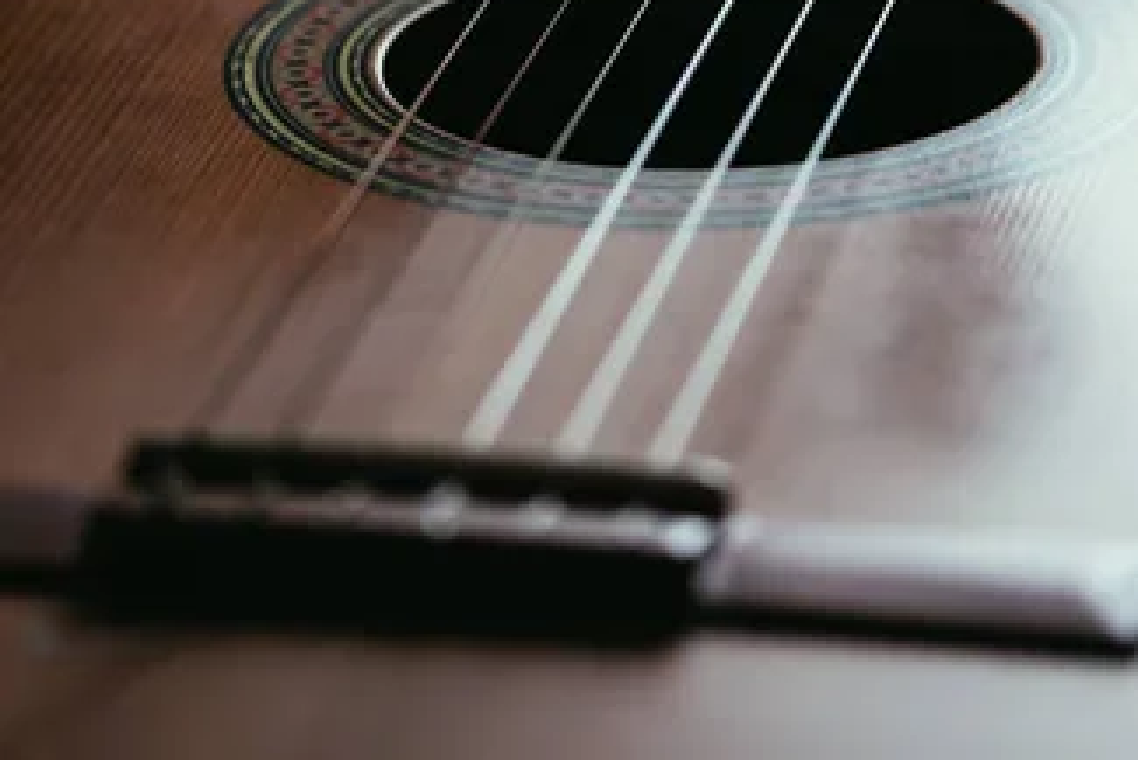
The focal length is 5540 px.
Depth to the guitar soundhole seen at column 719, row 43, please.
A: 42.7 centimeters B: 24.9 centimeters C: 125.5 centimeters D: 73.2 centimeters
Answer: D
